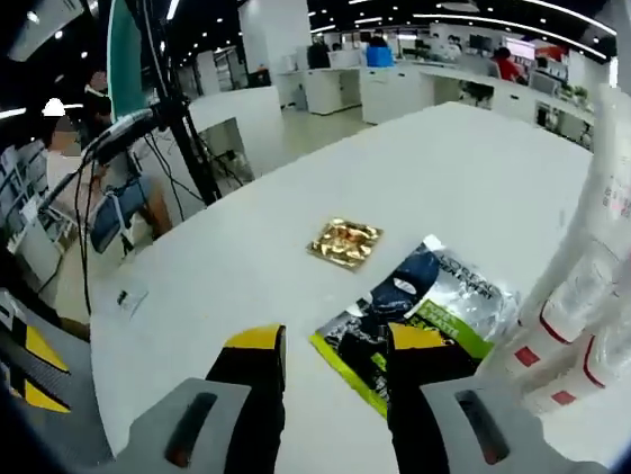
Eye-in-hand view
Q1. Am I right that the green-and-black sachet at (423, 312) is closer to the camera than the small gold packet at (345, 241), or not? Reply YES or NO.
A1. YES

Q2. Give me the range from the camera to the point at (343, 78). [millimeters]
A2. 2930 mm

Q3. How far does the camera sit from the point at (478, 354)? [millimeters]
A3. 134 mm

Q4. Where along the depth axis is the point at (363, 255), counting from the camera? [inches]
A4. 9.3 in

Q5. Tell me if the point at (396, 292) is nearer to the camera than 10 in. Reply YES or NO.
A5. YES

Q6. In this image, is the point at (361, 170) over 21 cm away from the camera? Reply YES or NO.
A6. YES

